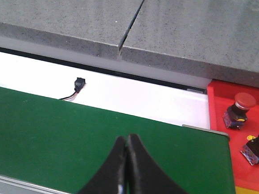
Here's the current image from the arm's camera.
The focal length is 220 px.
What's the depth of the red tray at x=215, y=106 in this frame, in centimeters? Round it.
51 centimeters
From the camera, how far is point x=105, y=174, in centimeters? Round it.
8 centimeters
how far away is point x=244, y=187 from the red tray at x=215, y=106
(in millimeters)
199 millimeters
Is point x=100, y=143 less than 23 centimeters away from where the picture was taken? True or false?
False
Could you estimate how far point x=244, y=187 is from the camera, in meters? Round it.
0.35 meters
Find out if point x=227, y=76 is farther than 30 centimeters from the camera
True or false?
True
